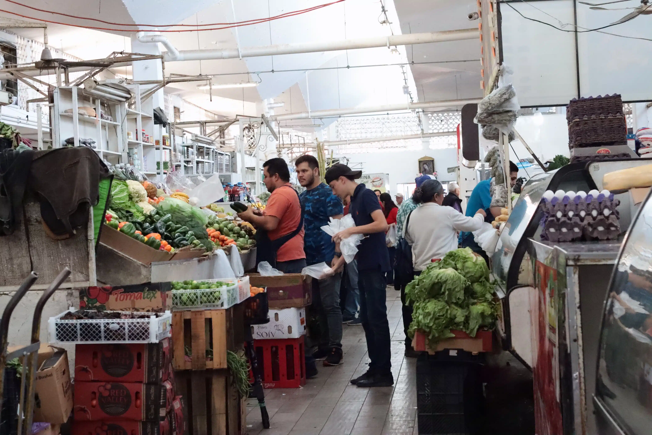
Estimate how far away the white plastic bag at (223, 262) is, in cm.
528.5
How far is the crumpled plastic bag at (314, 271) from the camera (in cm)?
530.9
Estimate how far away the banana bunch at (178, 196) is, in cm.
697.3
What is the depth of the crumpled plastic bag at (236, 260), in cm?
570.3
